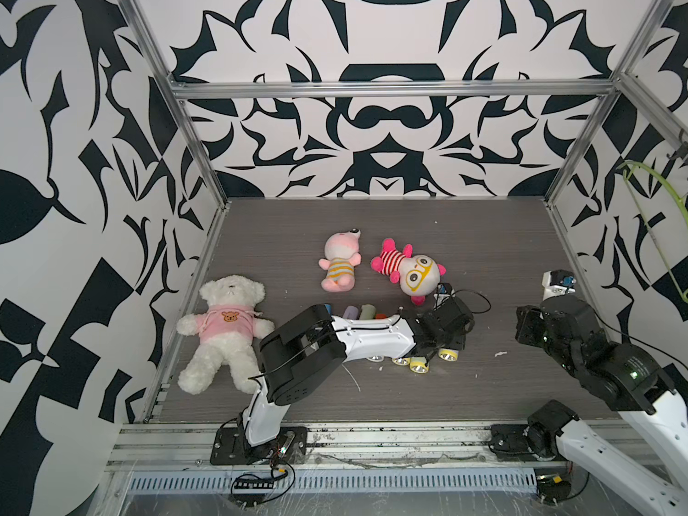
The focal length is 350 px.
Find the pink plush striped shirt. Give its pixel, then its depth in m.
(342, 249), 1.006 m
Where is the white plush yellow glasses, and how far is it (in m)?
(417, 276), 0.943 m
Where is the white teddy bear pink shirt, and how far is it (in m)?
(227, 330), 0.839 m
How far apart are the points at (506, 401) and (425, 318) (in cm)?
32.6
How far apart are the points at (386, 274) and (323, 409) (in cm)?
38.4
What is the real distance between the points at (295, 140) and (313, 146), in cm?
5.9
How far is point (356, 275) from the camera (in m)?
1.001
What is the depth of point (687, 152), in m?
0.702
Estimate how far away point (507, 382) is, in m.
0.846
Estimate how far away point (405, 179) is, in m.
1.211
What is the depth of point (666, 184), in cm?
75.2
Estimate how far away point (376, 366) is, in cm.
86.6
